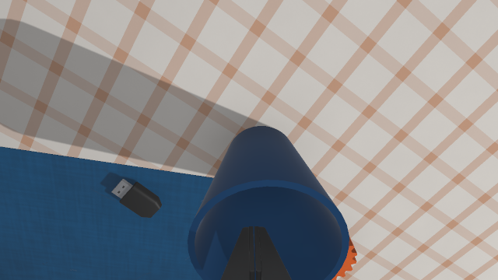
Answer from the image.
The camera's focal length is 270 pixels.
Operator: Point x=485, y=11 is the target. How far do I shift sideways and vertically to align in centimetres? A rough figure will do. Don't use digits.
Robot: fourteen centimetres right and eleven centimetres up
Operator: In the gripper frame, how far must I translate up or down so I'm aligned with point x=138, y=60 in centimetres? A rough figure will do. Don't use digits.
Robot: eight centimetres up
Operator: How far forward is point x=138, y=60, measured from the fingertips along where the gripper points in centimetres? A rough figure will do. Don't use digits.
Robot: six centimetres
Operator: How much does the wrist need to advance for the fingertips to be even with the plug in centimetres? A rough figure will do. Don't use digits.
Robot: six centimetres
